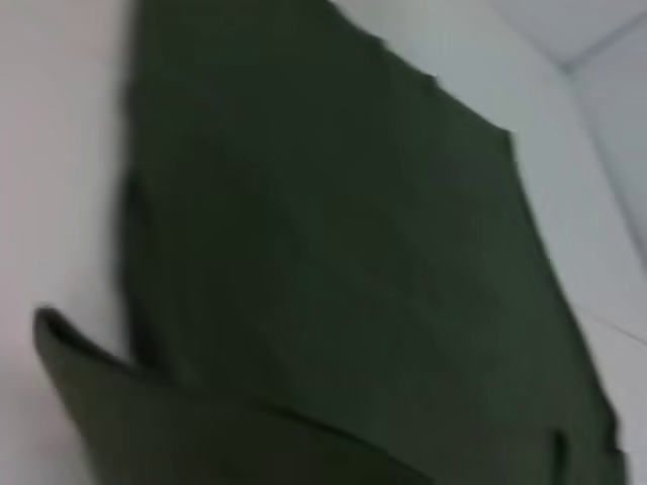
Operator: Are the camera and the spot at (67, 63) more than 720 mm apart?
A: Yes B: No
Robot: B
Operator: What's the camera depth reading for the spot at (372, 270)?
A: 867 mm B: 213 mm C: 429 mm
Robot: C
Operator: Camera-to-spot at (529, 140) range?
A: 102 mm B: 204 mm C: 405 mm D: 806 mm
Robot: D
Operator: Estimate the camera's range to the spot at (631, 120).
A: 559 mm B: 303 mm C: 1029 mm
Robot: C
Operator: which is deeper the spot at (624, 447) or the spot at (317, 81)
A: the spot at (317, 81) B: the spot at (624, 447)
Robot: B
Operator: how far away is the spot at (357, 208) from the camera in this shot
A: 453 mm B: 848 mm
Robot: A
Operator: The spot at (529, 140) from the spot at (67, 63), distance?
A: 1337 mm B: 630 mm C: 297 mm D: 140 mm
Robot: B
